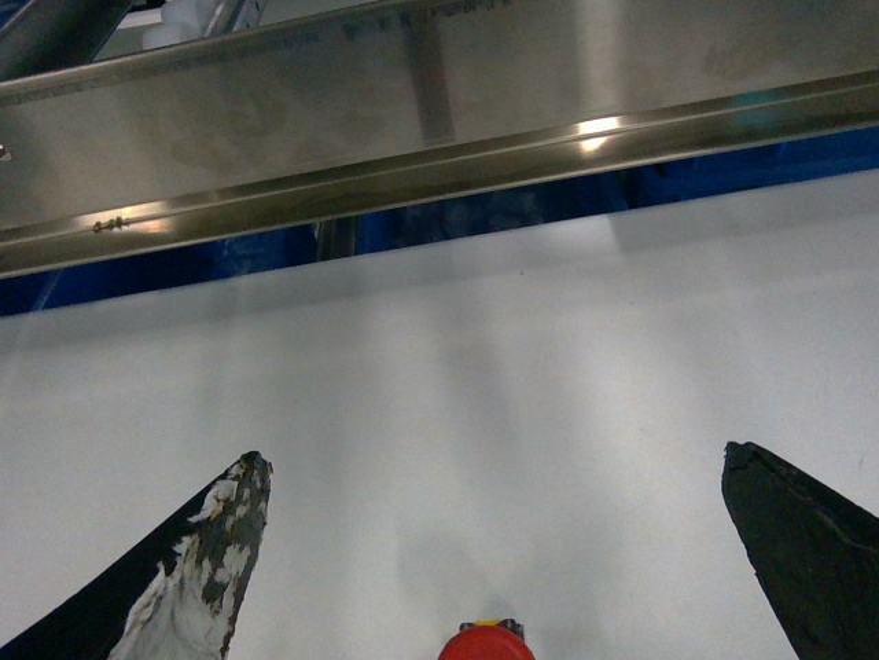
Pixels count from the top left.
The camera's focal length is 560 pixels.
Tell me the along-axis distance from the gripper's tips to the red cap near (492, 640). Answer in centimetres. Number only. 3.6
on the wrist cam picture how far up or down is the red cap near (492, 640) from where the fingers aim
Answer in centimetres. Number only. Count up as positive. -11.7
